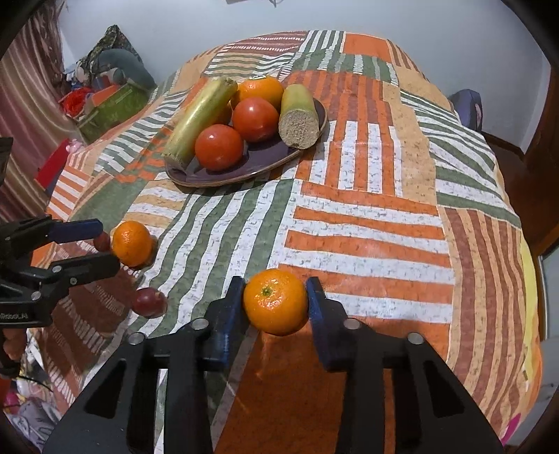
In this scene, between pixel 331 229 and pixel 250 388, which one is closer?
pixel 250 388

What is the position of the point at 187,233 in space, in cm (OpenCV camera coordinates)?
(-6.8, 0.1, 16.3)

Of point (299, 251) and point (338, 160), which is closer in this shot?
point (299, 251)

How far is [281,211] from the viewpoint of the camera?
155 mm

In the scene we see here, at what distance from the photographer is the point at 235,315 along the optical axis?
8.6 centimetres

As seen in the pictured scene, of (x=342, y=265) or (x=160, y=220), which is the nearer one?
(x=342, y=265)

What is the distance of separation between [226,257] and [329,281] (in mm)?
67

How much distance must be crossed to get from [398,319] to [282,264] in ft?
0.250

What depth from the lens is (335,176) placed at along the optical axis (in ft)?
0.547

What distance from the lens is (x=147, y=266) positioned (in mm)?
152

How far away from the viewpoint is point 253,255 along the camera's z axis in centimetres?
13.6

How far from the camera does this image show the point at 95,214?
224mm

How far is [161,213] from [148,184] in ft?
0.234

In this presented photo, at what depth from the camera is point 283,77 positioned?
31.1 cm

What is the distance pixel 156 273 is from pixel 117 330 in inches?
2.28

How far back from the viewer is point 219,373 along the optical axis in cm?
9.6

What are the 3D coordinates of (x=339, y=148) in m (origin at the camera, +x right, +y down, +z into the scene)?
(0.059, -0.075, 0.177)

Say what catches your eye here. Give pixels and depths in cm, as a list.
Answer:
- green box [112,105]: 94.2 cm
- small red fruit [102,241]: 17.1 cm
